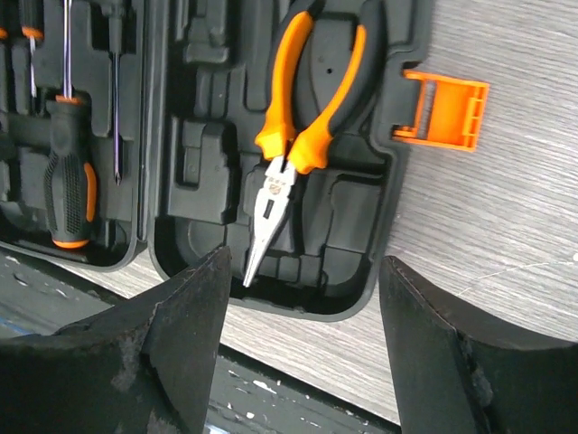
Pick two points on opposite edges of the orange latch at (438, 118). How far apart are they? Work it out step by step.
Physical span: about 3.6 cm
Opposite edges: (434, 146), (446, 77)
Span in the image = sqrt((446 - 434)^2 + (146 - 77)^2) = 70 px
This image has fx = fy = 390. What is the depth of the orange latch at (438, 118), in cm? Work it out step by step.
Depth = focal length * physical span / span in the image = 390 * 3.6 / 70 = 20.1 cm
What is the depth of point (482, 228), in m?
0.228
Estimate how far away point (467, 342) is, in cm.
6.7
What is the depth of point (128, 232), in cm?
27.5
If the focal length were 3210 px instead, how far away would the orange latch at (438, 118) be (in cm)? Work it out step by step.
Depth = focal length * physical span / span in the image = 3210 * 3.6 / 70 = 165.1 cm
